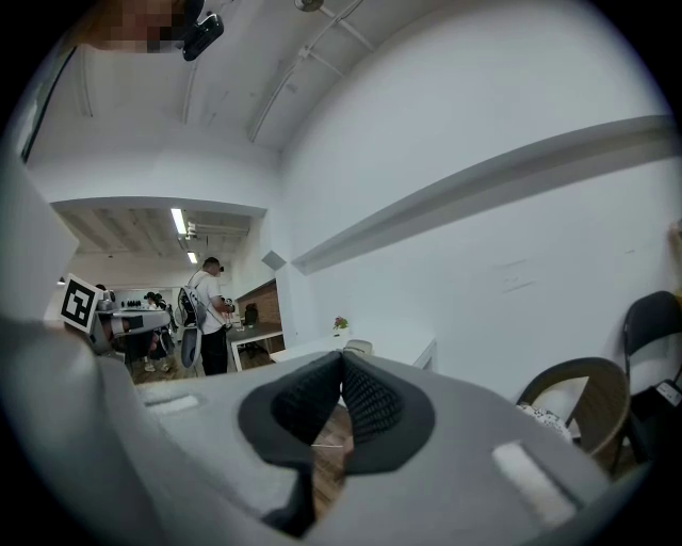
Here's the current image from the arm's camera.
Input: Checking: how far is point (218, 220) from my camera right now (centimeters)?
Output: About 347.9 centimeters from the camera.
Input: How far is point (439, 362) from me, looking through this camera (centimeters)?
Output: 75.4 centimeters, roughly.
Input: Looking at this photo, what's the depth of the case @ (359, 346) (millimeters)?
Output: It's roughly 790 millimeters from the lens.
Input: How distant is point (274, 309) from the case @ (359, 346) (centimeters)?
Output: About 235.3 centimeters apart.
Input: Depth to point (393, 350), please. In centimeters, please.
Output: 74.9 centimeters.
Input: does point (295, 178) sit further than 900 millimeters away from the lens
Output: yes
